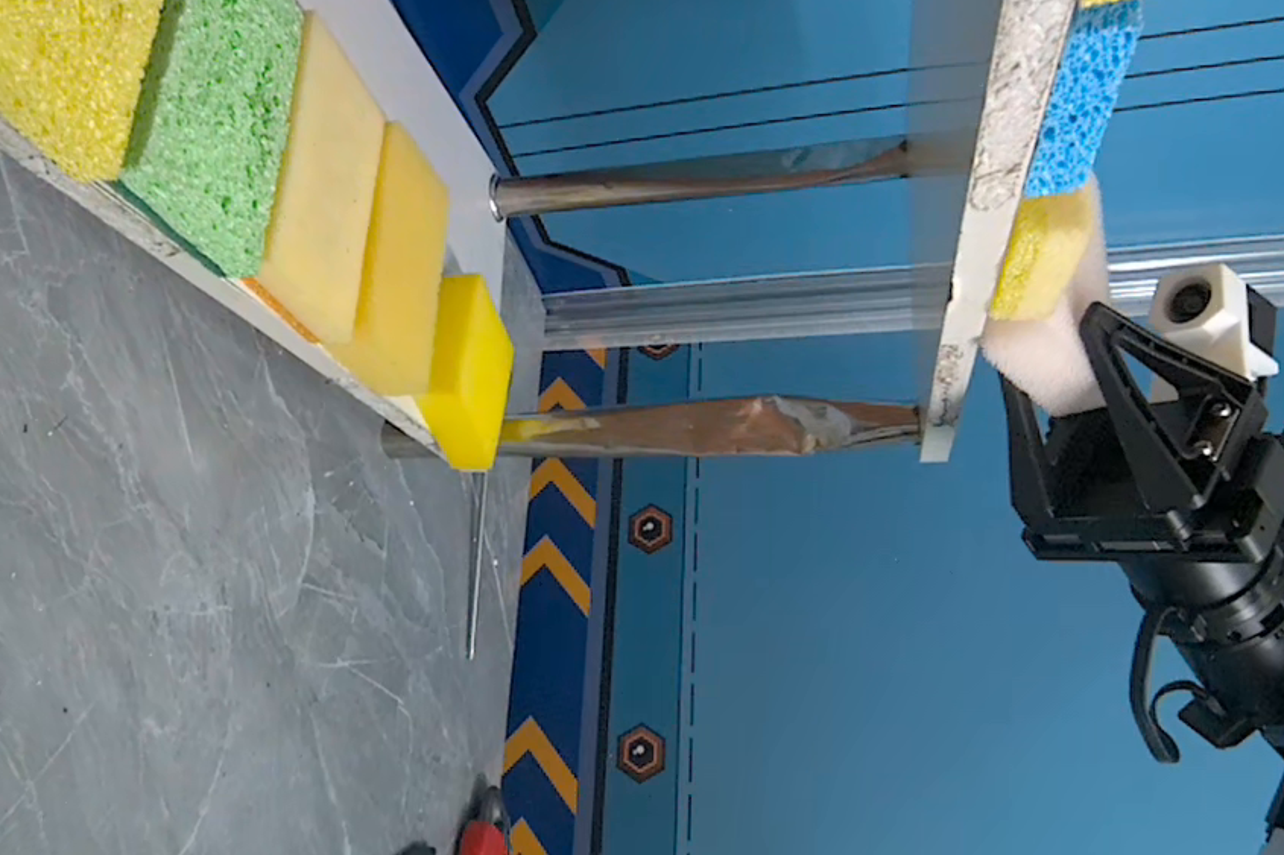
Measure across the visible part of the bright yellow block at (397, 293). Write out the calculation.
Actual size ≈ 11.6 cm
Opposite edges: (372, 393), (430, 168)
Size in pixels = sqrt((430 - 372)^2 + (393 - 168)^2) = 232 px
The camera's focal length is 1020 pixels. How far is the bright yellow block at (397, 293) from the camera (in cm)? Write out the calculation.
Distance = focal length * actual size / size in pixels = 1020 * 11.6 / 232 = 51.0 cm
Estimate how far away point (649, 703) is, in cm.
92.8
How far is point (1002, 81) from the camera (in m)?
0.250
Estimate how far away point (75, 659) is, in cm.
40.4
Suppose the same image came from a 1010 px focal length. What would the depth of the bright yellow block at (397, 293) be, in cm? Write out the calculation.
Distance = focal length * actual size / size in pixels = 1010 * 11.6 / 232 = 50.5 cm
